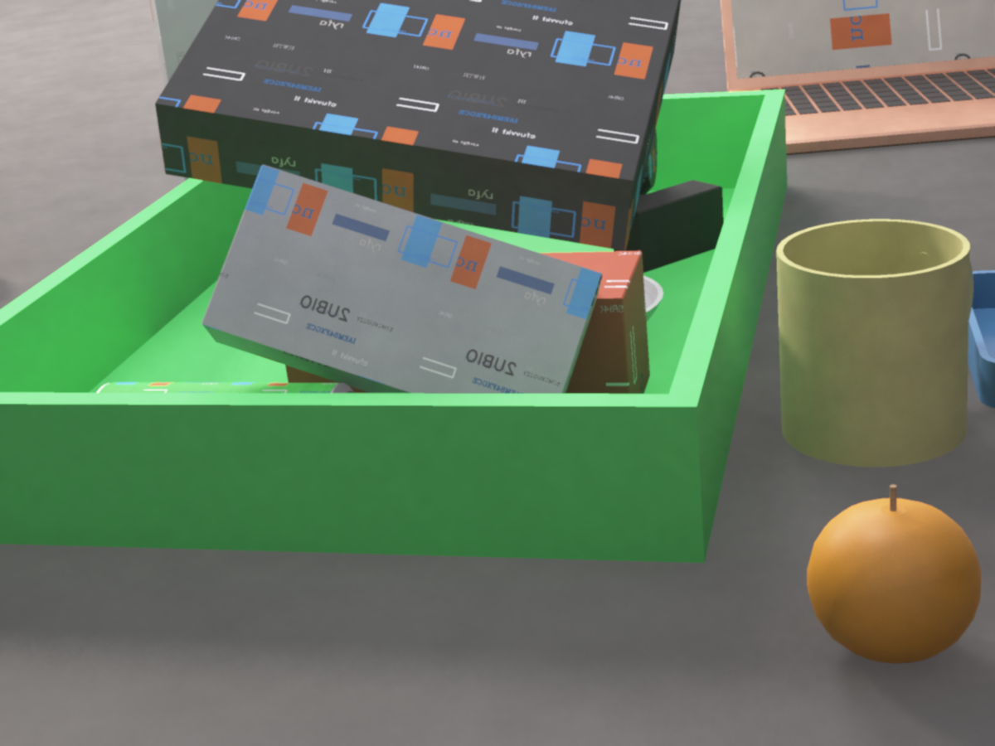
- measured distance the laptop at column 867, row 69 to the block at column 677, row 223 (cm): 52.5
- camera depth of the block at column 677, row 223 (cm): 108.5
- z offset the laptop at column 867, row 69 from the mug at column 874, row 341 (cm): 76.0
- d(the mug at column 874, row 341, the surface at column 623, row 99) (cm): 30.2
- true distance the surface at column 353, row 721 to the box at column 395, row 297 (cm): 23.5
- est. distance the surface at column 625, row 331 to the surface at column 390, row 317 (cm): 12.4
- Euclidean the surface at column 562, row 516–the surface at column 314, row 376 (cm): 20.8
